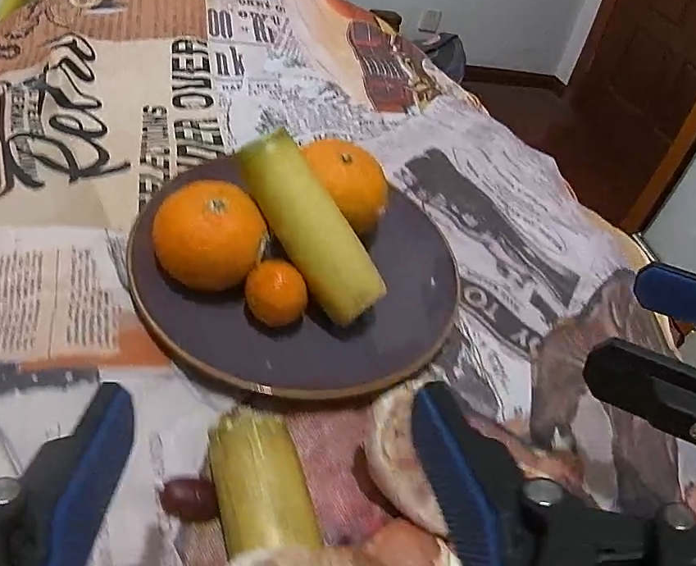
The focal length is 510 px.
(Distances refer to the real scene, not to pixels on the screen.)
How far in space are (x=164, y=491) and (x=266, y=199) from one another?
155 millimetres

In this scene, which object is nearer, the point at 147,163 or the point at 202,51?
the point at 147,163

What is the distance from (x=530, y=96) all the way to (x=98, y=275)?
2353mm

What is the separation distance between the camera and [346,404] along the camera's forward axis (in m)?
0.25

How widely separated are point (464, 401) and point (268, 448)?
0.391 feet

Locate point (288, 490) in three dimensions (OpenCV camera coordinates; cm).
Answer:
(-2.1, 8.0, 18.2)

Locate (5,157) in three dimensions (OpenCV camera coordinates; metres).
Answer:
(-0.250, -0.093, 0.302)

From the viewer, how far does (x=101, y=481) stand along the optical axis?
8.6cm

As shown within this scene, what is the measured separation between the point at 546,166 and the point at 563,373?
0.901 ft

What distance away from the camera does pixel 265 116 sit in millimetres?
458

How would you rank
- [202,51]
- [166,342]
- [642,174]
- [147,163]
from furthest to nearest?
[642,174]
[202,51]
[147,163]
[166,342]

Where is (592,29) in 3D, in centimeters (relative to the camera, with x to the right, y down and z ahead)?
(118.5, -114.3, 194.7)

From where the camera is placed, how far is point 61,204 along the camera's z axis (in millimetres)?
283

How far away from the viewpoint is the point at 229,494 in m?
0.18

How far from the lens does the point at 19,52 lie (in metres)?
0.47

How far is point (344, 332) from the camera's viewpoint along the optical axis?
0.918 ft

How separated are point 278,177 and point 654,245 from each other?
146.6 cm

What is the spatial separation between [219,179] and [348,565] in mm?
250

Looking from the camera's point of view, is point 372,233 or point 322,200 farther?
point 372,233

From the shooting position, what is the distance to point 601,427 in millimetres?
275

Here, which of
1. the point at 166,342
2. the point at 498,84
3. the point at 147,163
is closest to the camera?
the point at 166,342

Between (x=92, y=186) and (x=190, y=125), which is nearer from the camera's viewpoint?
(x=92, y=186)

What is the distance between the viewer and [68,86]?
16.00 inches
